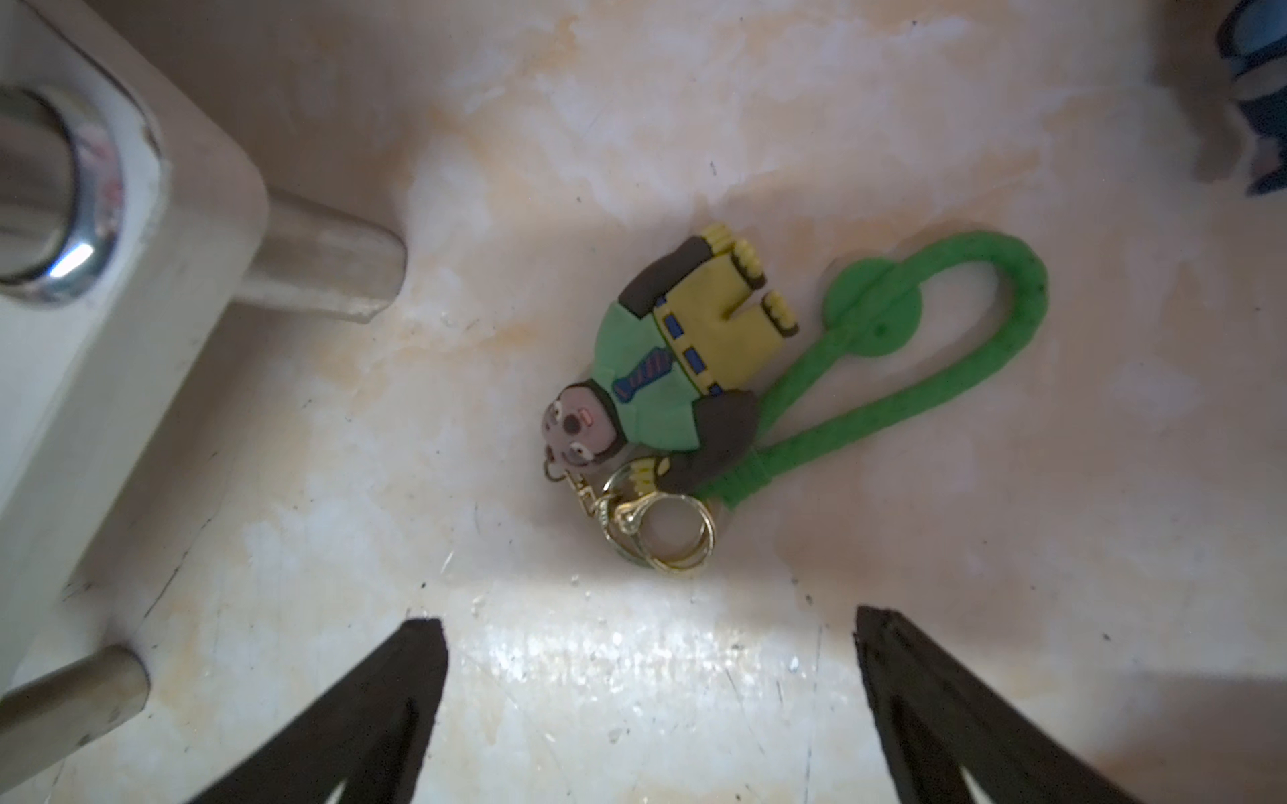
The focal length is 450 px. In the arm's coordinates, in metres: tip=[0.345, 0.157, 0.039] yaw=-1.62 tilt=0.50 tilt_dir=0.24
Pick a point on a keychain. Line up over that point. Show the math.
Keychain: pixel (669, 376)
Where the gripper would land: (667, 595)
Gap right in the picture ≈ 0.003 m
Gap up in the picture ≈ 0.055 m
Picture right, in the arm's axes = (cos(yaw), sin(yaw)) = (cos(-1.62), sin(-1.62)) = (-0.049, -0.999)
Picture up, in the arm's axes = (-sin(yaw), cos(yaw)) = (0.999, -0.049)
Move = gap right × picture right + gap up × picture up = 0.003 × (-0.049, -0.999) + 0.055 × (0.999, -0.049) = (0.055, -0.006) m
New position = tip + move = (0.345, 0.157) + (0.055, -0.006) = (0.400, 0.151) m
Distance to move = √(0.055² + (-0.006)²) = 0.055 m
Lined up to begin with (within 0.02 m)? 0.055 ≥ 0.02, so no
